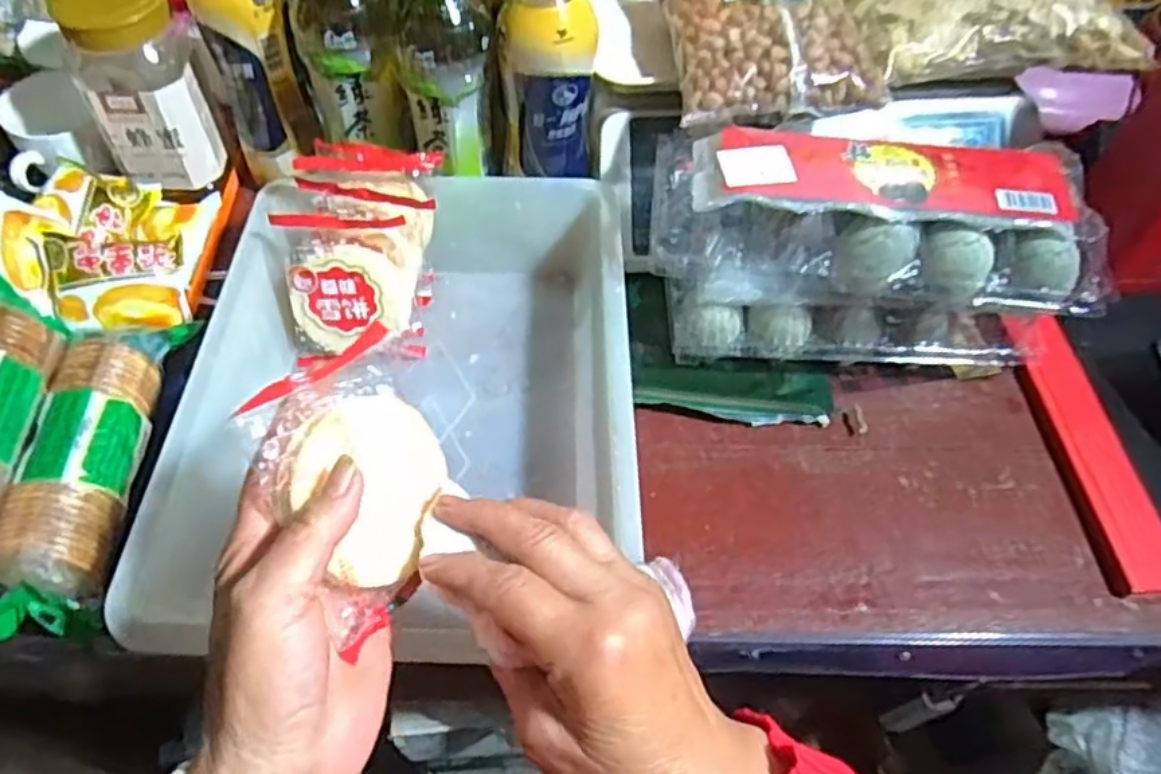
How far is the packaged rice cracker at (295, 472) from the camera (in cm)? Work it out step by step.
Edge pixels: (265, 388), (385, 627)
True span ≈ 10.6 cm
Span in the image = √((385 − 265)² + (627 − 388)²) = 267 px
Focal length ≈ 790 px
Depth = focal length × true span / span in the image = 790 × 10.6 / 267 = 31.4 cm
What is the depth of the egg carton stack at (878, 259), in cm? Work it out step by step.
Edge pixels: (649, 245), (1104, 253)
True span ≈ 28.6 cm
Span in the image = √((1104 − 649)² + (253 − 245)²) = 455 px
Depth = focal length × true span / span in the image = 790 × 28.6 / 455 = 49.7 cm
